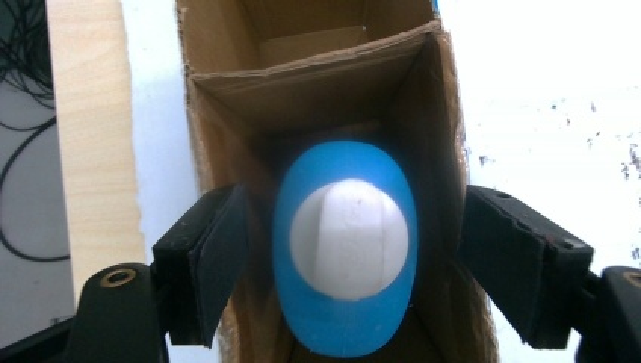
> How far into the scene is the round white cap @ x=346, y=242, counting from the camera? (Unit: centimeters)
7.0 cm.
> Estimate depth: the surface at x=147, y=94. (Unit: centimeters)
29.8 cm.
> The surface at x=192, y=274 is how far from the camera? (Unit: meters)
0.066 m.
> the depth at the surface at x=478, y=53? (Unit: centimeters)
28.5 cm.
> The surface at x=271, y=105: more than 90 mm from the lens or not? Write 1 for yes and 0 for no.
1
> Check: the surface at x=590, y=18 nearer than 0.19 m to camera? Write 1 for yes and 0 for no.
0
